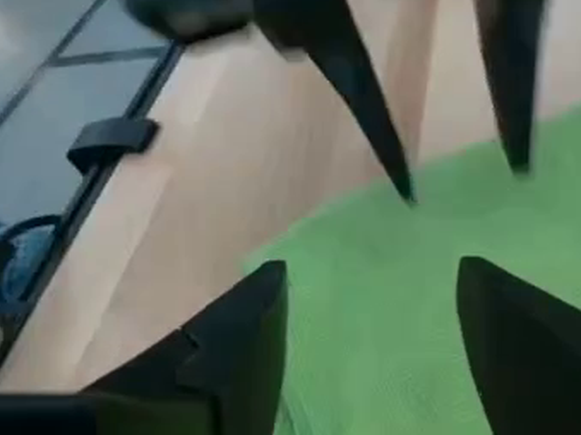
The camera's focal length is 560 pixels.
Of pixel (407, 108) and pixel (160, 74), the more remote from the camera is pixel (160, 74).
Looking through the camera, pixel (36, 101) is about 2.037 m away.
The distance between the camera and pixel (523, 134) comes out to 0.165 m.
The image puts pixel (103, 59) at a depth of 2.086 m.
